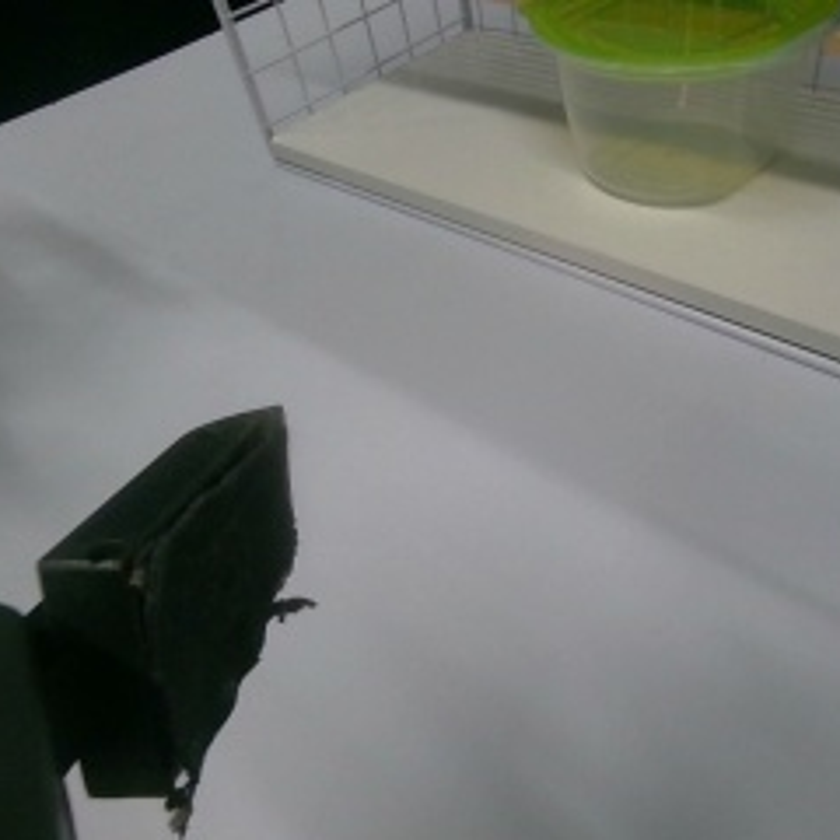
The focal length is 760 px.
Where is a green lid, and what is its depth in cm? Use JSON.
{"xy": [628, 43], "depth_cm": 25.3}
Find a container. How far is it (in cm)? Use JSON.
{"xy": [680, 68], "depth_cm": 23.7}
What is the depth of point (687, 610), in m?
0.189
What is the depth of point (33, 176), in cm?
41.2
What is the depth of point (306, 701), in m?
0.185
